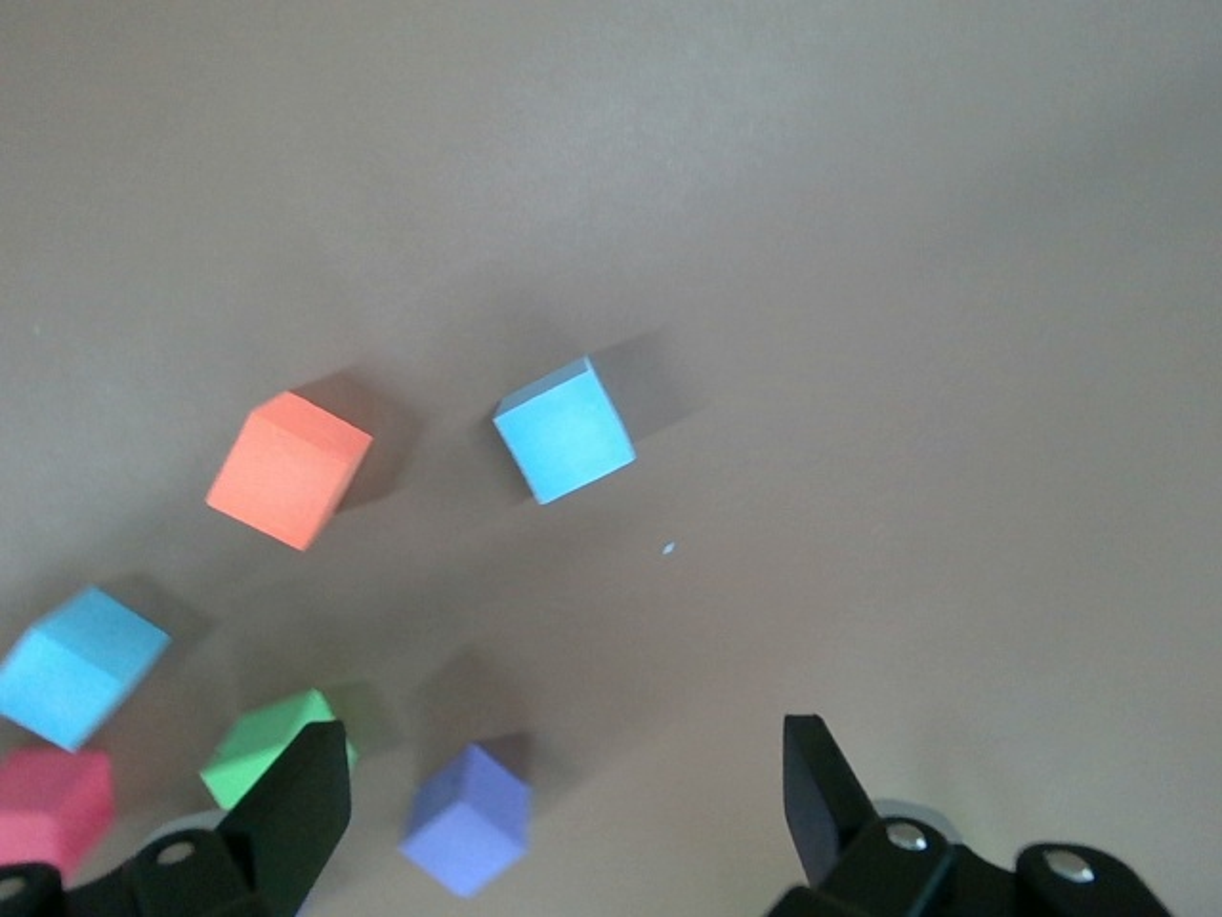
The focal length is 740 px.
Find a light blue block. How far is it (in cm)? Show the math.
Location: (562, 428)
Edges: (514, 456), (613, 407)
Size in pixels = √((613 − 514)² + (456 − 407)²) = 110 px
Real size ≈ 6.3 cm
Distance from the camera = focal length × real size / size in pixels = 740 × 6.3 / 110 = 42.4 cm
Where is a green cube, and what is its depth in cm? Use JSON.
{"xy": [256, 740], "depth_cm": 48.3}
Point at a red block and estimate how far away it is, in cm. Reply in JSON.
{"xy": [58, 793], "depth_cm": 48.0}
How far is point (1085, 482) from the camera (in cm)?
51.1
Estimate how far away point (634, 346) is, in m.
0.464
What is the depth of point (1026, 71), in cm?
43.3
